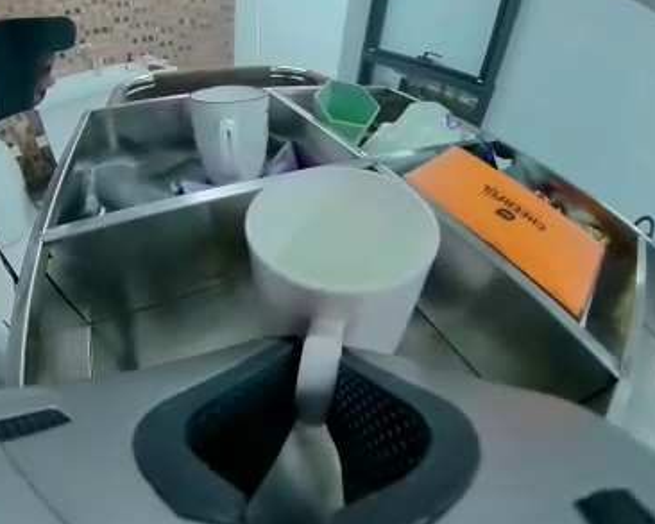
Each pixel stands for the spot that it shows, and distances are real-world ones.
- straight-line distance point (93,52) to point (382,43): 220.2 centimetres
- viewer distance to point (382,43): 157.0 centimetres
- point (534,36) camera depth: 101.0 centimetres
- point (156,231) distance from viewpoint: 14.3 centimetres
- depth at point (93,52): 117.7 centimetres
- estimated depth of point (219,25): 177.2 centimetres
